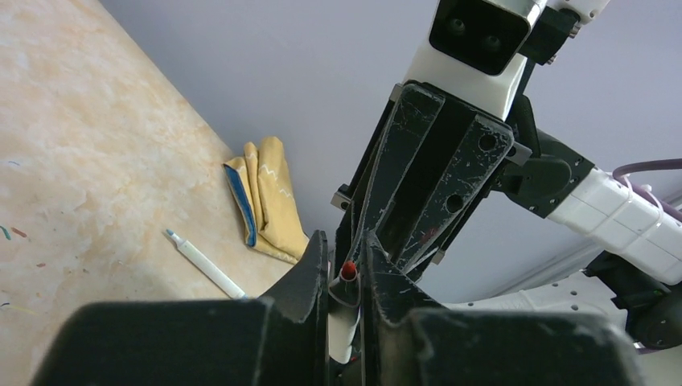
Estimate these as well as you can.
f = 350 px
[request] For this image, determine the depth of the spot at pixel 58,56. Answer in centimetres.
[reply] 37.1 centimetres, roughly.
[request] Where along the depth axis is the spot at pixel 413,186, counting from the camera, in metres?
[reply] Looks like 0.175 metres.
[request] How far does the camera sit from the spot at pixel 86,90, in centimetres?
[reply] The camera is 37.6 centimetres from the spot at pixel 86,90.
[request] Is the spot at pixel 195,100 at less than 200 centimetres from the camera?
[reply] yes
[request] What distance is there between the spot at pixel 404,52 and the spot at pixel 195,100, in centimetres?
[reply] Looks like 37.8 centimetres.
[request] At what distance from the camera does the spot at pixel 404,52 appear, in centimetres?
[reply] Around 58.2 centimetres.
